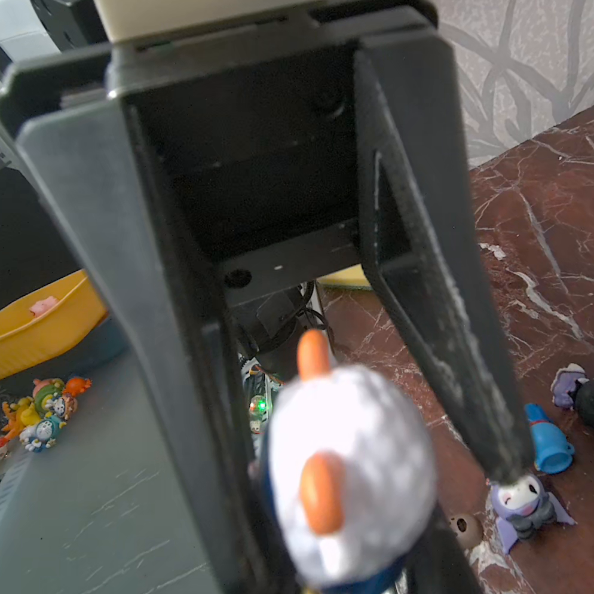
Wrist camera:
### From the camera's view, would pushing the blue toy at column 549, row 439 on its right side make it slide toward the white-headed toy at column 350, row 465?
Yes.

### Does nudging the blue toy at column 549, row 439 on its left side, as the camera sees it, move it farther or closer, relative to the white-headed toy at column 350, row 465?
Farther.

